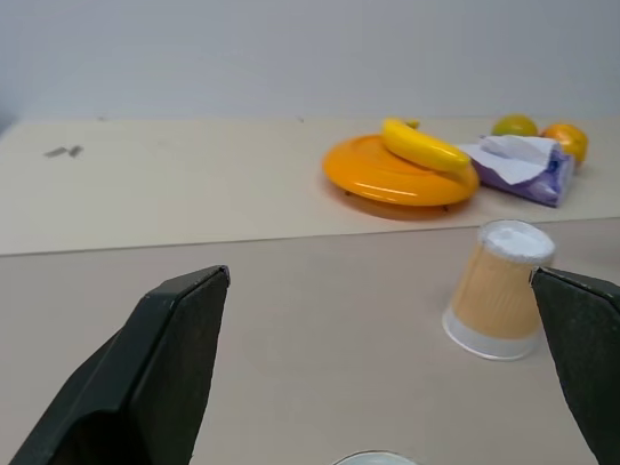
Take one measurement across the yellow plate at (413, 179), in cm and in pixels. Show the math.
Real size ≈ 17.2 cm
Edge pixels: (328, 153), (469, 196)
Size in pixels = √((469 - 328)² + (196 - 153)²) = 147 px
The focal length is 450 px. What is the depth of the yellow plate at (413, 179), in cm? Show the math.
Depth = focal length × real size / size in pixels = 450 × 17.2 / 147 = 52.7 cm
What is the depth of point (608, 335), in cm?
7.6
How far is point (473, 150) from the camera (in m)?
0.583
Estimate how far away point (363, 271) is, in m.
0.408
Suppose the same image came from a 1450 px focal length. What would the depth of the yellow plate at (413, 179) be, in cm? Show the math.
Depth = focal length × real size / size in pixels = 1450 × 17.2 / 147 = 169.7 cm
